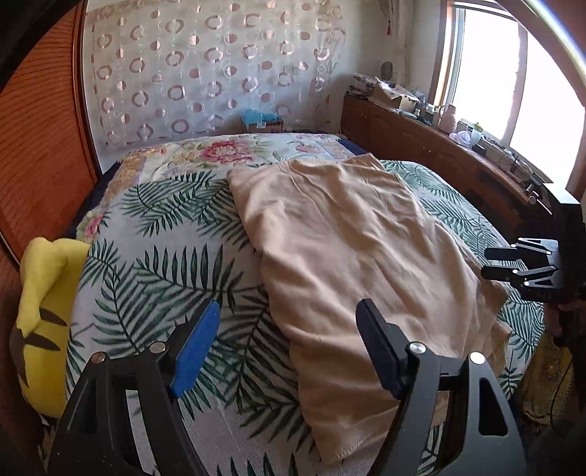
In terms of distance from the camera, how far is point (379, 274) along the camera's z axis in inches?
7.82

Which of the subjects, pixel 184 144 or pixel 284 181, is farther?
pixel 184 144

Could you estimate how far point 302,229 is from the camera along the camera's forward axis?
241 mm

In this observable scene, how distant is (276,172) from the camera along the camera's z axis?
0.31 metres

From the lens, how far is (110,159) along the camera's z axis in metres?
1.44

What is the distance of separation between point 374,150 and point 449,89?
37.22 inches

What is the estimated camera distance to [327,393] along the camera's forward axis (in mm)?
119

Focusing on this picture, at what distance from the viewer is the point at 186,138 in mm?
1633

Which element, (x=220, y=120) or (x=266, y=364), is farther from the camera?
(x=220, y=120)

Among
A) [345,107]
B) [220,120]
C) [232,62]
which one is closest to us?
[232,62]

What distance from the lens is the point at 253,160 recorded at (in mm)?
970

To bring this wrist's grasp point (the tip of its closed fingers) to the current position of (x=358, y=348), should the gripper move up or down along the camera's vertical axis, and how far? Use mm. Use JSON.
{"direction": "down", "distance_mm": 31}

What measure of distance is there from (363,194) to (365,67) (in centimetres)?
222.7

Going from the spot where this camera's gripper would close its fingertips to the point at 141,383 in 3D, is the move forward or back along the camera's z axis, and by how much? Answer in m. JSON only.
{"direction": "back", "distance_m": 0.080}

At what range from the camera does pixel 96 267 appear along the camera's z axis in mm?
181

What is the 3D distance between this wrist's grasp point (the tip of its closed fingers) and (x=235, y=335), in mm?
57

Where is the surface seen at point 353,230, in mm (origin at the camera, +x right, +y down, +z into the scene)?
(72, -17, 236)

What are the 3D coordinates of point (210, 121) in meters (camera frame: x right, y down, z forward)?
(-0.645, -1.047, 1.614)

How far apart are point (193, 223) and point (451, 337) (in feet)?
0.96

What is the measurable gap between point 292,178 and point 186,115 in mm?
1751

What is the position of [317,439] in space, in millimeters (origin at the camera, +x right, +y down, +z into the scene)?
(19, 122, 104)

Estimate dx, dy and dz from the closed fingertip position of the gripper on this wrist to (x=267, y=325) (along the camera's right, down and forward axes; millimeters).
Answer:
(-15, 26, 36)

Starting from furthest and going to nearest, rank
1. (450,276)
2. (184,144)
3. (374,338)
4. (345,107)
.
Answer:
(345,107) > (184,144) > (450,276) > (374,338)

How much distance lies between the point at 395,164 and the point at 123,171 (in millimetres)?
1058

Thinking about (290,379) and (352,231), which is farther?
(352,231)

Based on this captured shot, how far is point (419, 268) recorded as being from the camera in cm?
20.8

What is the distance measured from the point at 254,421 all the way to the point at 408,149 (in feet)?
5.67
